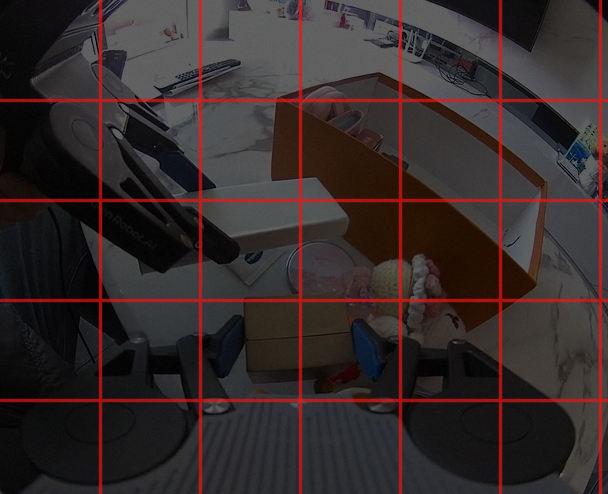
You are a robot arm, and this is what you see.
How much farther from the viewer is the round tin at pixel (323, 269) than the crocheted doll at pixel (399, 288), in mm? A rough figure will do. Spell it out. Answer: Sixty-nine millimetres.
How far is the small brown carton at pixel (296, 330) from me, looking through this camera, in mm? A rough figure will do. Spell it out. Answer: One hundred thirty-seven millimetres.
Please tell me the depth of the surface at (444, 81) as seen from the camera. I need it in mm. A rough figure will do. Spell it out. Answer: One thousand seventy-nine millimetres.
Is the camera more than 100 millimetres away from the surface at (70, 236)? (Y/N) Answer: Y.
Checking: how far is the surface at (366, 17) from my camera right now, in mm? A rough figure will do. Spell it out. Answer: One thousand three hundred thirty-nine millimetres.
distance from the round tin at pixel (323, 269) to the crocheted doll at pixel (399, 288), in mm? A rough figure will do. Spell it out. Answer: Eighty-eight millimetres.
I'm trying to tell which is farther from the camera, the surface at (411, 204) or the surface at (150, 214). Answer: The surface at (411, 204).
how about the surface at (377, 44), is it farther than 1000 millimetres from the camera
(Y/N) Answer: Y.
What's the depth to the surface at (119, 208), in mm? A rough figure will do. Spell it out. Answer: Eighty-four millimetres.
